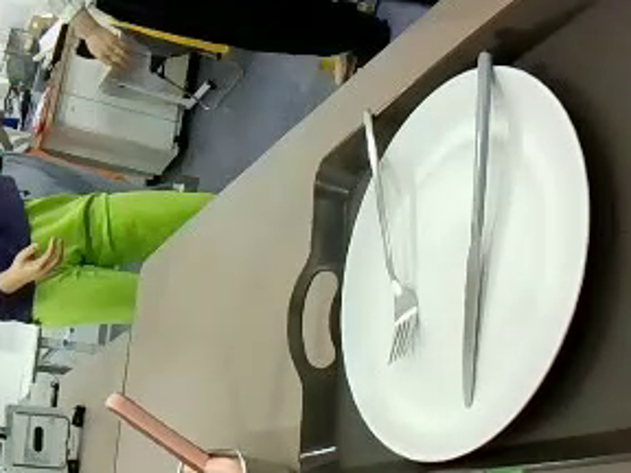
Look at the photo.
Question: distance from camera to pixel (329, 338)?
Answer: 26.7 in.

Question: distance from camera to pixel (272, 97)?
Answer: 124.4 in.

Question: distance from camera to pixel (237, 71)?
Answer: 143.6 in.

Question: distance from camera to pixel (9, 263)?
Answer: 78.8 in.

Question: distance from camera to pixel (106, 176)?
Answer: 151.9 in.

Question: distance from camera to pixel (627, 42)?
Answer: 16.8 in.

